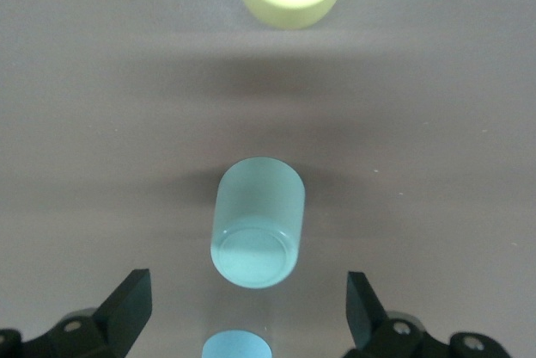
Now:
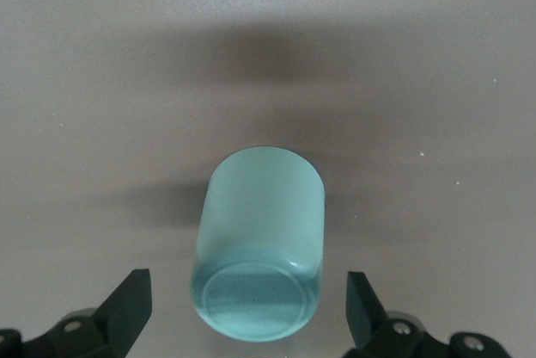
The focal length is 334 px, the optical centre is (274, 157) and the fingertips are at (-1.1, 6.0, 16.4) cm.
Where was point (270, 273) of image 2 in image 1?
[266, 237]
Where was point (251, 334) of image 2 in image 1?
[248, 281]
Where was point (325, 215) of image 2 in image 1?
[305, 214]
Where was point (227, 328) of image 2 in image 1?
[232, 275]
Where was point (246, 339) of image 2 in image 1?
[245, 284]
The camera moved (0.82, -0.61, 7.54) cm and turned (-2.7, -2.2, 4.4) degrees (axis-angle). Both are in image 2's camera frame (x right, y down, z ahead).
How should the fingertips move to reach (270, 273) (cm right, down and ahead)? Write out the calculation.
Match in image 1: (266, 237)
Lens distortion: small
Corrected for the turn = (266, 237) rotated by (2.7, 2.2, -4.4) degrees = (284, 220)
Shift in y = 220 - 273 = -53 px
Pixels from centre = 220 - 157 = 63 px
Depth = (focal length * move down - pixels from centre * move ahead) / shift = (334 * (-0.61) - 63 * 7.54) / (-53) = (-203.74 - 475.02) / (-53) = -678.76 / (-53) = 12.8 cm
Right of the camera = (x - centre x) * depth / focal length = (270 - 274) * 12.8 / 334 = -0.2 cm
Down from the camera = (y - centre y) * depth / focal length = (273 - 157) * 12.8 / 334 = 4.4 cm
Offset = (right, down, depth) - fingertips = (-0.2, 4.4, 12.8) - (-1.1, 6.0, 16.4) = (0.9, -1.6, -3.6) cm
Is that point where the fingertips would close? no
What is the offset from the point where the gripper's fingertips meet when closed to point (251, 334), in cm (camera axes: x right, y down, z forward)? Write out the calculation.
Match in image 1: (248, 281)
Lens distortion: small
Corrected for the turn = (248, 281) rotated by (2.7, 2.2, -4.4) degrees = (270, 264)
Shift in y = 264 - 334 = -70 px
Pixels from centre = 264 - 157 = 107 px
Depth = (focal length * move down - pixels from centre * move ahead) / shift = (334 * (-0.61) - 107 * 7.54) / (-70) = (-203.74 - 806.78) / (-70) = -1010.52 / (-70) = 14.4 cm
Right of the camera = (x - centre x) * depth / focal length = (251 - 274) * 14.4 / 334 = -1.0 cm
Down from the camera = (y - centre y) * depth / focal length = (334 - 157) * 14.4 / 334 = 7.6 cm
Offset = (right, down, depth) - fingertips = (-1.0, 7.6, 14.4) - (-1.1, 6.0, 16.4) = (0.1, 1.6, -2.0) cm
Is that point where the fingertips would close? maybe
